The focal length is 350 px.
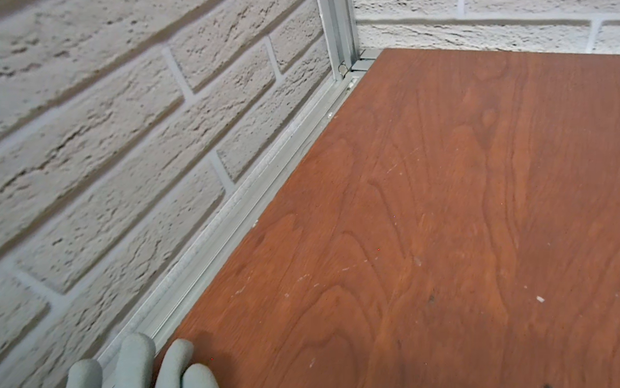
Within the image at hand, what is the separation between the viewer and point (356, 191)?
0.278 m

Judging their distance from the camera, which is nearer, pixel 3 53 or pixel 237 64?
pixel 3 53

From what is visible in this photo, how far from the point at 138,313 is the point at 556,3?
489 mm

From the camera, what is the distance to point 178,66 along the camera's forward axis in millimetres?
299

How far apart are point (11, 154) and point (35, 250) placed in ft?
0.179

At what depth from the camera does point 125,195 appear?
28.2 centimetres

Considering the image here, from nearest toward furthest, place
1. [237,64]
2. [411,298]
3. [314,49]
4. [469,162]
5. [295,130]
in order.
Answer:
1. [411,298]
2. [469,162]
3. [237,64]
4. [295,130]
5. [314,49]

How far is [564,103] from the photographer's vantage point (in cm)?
28.0

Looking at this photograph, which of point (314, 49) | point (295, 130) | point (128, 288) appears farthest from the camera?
point (314, 49)

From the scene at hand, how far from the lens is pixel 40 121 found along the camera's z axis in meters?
0.230

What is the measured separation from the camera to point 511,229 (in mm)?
211

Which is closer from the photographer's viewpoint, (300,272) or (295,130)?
(300,272)

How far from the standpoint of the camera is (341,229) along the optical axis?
0.255 meters

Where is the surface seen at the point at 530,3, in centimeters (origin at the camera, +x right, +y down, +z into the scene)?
(24.3, -19.5, 35.6)

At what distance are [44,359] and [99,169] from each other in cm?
11.9

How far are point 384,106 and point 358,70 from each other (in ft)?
0.427

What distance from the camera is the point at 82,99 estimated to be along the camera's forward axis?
0.246m

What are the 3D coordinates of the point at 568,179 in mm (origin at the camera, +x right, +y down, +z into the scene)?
(185, -10, 224)

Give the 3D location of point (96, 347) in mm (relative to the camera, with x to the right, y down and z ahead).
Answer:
(-153, 106, 283)

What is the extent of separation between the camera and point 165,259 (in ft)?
1.051

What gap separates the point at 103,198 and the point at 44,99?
6.7cm

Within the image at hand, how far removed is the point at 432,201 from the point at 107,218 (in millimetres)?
232

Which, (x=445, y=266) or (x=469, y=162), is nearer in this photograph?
(x=445, y=266)
